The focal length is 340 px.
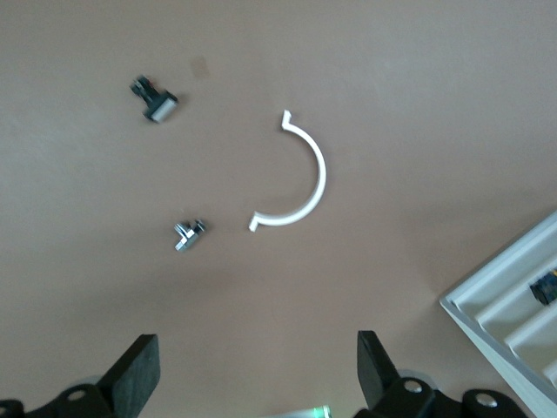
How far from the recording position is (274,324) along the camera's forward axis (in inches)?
23.69

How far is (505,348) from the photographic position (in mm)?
453

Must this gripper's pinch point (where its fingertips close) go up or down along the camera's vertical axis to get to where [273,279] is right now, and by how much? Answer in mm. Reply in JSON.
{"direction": "down", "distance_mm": 54}

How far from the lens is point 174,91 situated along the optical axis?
515mm

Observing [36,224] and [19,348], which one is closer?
[36,224]

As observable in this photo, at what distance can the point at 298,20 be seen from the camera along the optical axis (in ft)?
1.641

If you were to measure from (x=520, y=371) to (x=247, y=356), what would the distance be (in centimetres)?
41.4

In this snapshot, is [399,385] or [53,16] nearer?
[399,385]

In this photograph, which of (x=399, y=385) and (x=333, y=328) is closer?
(x=399, y=385)

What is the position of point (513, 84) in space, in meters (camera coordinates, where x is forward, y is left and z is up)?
(0.531, -0.370, 0.203)

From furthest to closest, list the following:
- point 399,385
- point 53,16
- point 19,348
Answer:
1. point 19,348
2. point 53,16
3. point 399,385

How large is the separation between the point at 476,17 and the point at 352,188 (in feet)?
1.041

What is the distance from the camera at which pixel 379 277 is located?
0.590 meters

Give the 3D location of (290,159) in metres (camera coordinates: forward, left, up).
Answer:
(0.542, -0.014, 0.085)

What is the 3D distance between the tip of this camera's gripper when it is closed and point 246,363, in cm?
50.2

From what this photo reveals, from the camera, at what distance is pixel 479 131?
544mm

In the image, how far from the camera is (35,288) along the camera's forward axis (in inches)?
22.45

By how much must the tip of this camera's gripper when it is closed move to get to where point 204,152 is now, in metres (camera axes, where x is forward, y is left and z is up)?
(0.371, 0.112, 0.158)

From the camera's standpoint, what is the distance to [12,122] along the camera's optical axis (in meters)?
0.515

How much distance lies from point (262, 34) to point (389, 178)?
0.299 m

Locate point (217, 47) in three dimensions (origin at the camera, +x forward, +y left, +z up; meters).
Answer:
(0.504, 0.096, 0.248)

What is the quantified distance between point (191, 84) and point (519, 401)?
82.2 cm

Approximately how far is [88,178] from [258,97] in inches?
11.86

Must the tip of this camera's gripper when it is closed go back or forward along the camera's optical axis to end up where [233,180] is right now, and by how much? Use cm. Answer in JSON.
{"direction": "forward", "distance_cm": 38.2}

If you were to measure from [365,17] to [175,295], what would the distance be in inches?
21.29

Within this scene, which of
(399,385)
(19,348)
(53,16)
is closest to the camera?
(399,385)

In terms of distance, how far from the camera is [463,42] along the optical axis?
0.515 m
